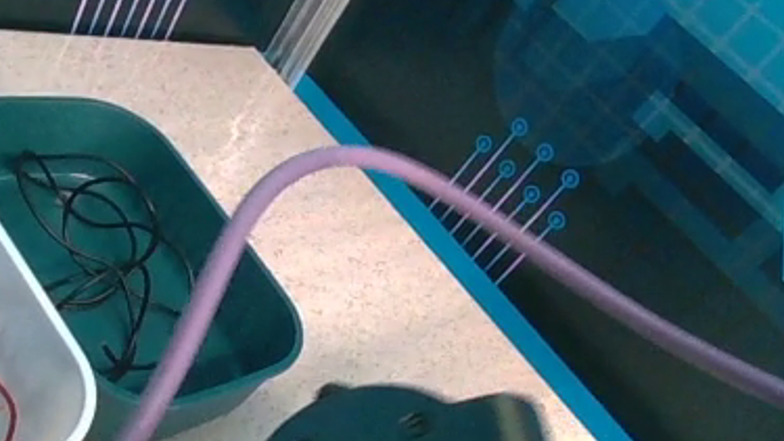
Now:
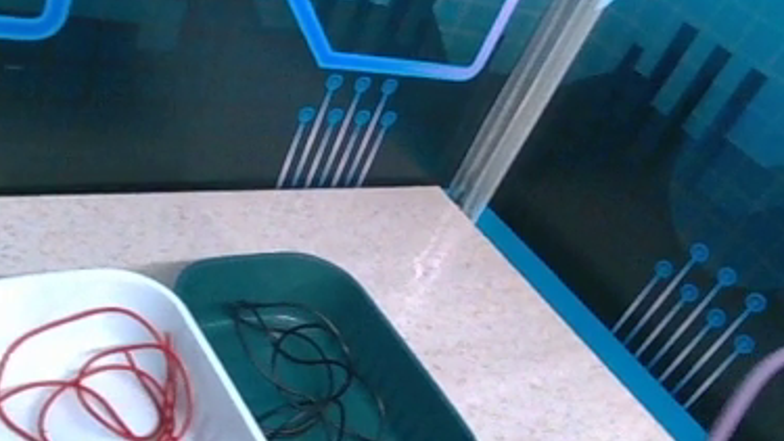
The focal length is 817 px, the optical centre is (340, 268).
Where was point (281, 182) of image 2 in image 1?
[75, 27]
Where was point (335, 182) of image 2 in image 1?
[139, 32]
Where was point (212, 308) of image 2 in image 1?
out of view
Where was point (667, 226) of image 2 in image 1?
[490, 100]
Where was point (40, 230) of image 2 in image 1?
out of view
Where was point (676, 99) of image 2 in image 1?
out of view
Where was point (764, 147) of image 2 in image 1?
[589, 20]
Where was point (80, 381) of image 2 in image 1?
out of view
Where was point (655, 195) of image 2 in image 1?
[479, 66]
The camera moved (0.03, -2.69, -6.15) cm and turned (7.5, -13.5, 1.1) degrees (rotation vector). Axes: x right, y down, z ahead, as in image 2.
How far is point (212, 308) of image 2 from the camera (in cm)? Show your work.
Match in image 1: out of view, so can't triangulate
Depth by eye ~ 63.6 cm
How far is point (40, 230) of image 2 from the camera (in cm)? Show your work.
Match in image 1: out of view, so can't triangulate
Depth by eye ~ 66.7 cm
